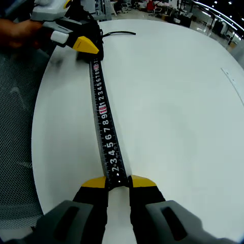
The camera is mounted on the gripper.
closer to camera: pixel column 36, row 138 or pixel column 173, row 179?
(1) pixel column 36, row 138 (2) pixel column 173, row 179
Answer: 2
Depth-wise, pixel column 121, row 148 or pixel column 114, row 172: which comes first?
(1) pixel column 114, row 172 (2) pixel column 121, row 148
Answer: 1
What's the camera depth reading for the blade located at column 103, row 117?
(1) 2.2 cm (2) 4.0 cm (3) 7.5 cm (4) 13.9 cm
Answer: 4
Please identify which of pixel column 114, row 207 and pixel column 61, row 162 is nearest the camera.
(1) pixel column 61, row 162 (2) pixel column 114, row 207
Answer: 2
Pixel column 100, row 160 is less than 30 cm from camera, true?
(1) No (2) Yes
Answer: 2
